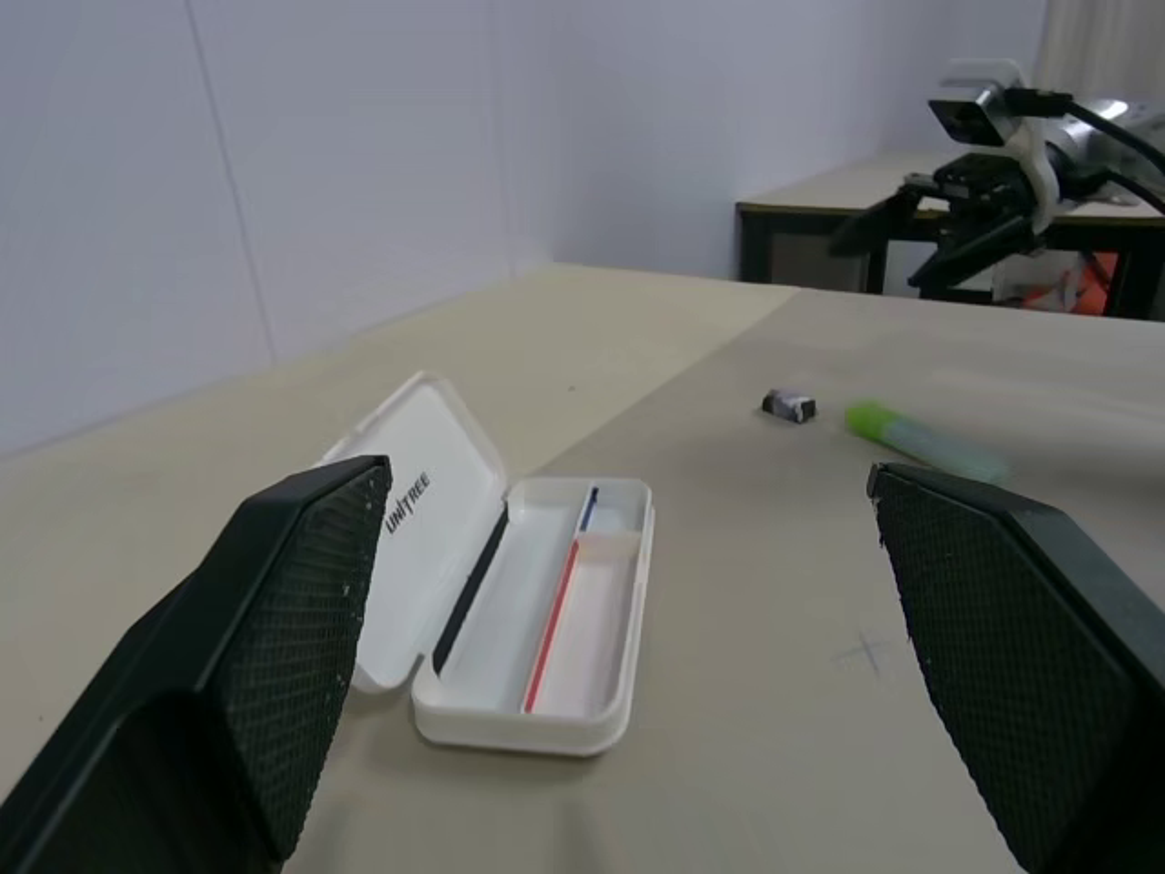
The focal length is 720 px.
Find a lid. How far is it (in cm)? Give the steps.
Position in the image: (430, 572)
Opposite edges: (401, 389), (438, 636)
Span in pixels = sqrt((438 - 401)^2 + (636 - 389)^2) = 250 px
True span ≈ 11.9 cm
Distance = focal length * true span / span in pixels = 720 * 11.9 / 250 = 34.3 cm
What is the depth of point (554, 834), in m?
0.233
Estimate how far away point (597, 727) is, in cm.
26.1
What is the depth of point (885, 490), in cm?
10.2
